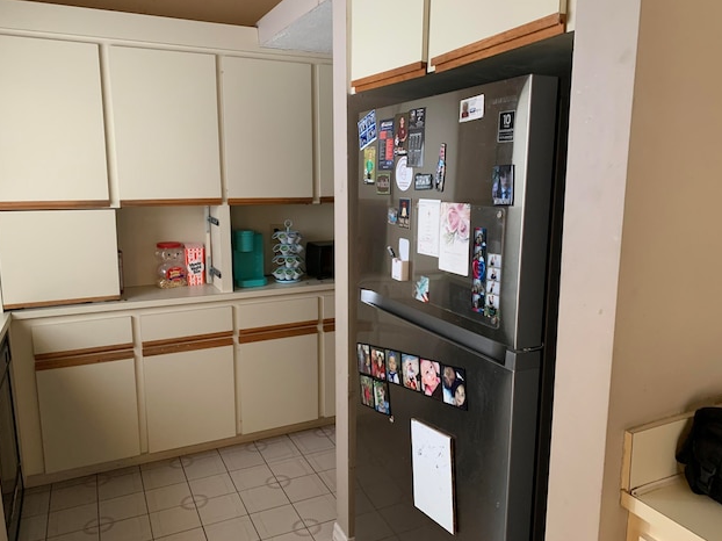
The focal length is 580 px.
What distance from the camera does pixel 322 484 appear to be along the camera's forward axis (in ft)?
9.06

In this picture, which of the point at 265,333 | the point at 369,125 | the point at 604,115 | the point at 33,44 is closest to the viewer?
the point at 604,115

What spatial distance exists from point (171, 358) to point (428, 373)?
66.5 inches

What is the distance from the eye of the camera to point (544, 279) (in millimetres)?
1291

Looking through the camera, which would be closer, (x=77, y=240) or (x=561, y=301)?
(x=561, y=301)

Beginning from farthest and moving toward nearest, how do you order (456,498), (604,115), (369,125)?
1. (369,125)
2. (456,498)
3. (604,115)

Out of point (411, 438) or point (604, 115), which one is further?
point (411, 438)

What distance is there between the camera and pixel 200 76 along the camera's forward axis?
109 inches

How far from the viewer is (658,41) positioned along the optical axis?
1.01 m

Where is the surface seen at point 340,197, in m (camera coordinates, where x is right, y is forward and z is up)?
(-0.07, 2.10, 0.26)

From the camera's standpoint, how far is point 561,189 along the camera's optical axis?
1.26m

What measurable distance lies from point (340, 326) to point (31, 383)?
148 cm

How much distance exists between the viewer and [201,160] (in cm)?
283

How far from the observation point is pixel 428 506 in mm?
1637

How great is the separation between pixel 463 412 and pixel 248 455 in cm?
188

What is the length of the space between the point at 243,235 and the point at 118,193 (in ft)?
2.23

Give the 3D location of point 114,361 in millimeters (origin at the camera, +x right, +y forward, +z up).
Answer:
(-1162, 2727, -429)

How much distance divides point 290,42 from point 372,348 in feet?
5.52

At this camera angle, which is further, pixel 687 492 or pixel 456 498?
pixel 456 498

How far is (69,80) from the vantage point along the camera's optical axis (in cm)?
252

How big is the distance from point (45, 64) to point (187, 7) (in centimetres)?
84

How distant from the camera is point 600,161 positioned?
1080 millimetres

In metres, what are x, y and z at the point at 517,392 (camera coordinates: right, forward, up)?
(0.36, 1.32, -0.28)
